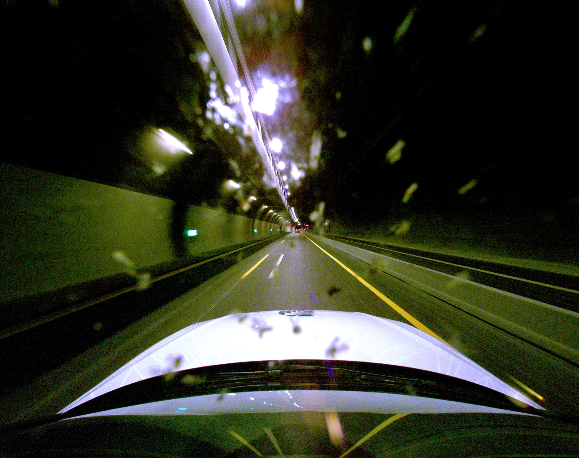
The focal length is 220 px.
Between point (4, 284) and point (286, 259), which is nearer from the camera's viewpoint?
point (4, 284)

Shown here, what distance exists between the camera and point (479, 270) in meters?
7.67

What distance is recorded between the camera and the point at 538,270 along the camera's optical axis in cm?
756

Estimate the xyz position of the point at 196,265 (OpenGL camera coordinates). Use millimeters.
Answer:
(-4299, -1631, -9554)

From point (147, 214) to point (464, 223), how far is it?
1739 cm

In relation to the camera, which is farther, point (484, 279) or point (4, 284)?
point (484, 279)

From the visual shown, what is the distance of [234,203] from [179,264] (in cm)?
1103

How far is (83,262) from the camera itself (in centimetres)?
644

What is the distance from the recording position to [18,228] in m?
5.03

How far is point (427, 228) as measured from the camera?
56.6 ft

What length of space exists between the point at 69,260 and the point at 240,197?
15.0 m

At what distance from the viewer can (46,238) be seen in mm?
5583

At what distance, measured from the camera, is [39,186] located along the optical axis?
531 cm

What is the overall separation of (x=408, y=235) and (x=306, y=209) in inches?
2169

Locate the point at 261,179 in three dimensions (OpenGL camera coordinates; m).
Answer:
(-2.31, 3.39, -15.61)

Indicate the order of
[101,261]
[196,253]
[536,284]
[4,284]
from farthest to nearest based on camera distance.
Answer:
[196,253]
[101,261]
[536,284]
[4,284]

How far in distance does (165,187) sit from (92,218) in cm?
346

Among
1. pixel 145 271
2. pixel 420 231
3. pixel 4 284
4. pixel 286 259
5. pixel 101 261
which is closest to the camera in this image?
pixel 4 284

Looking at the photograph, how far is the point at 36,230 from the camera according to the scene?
5.38 m

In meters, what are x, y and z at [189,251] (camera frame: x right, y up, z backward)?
(-6.07, -1.35, -12.71)

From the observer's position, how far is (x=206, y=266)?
30.6 feet

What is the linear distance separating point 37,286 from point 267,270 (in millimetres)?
5938

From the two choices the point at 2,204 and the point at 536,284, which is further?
the point at 536,284
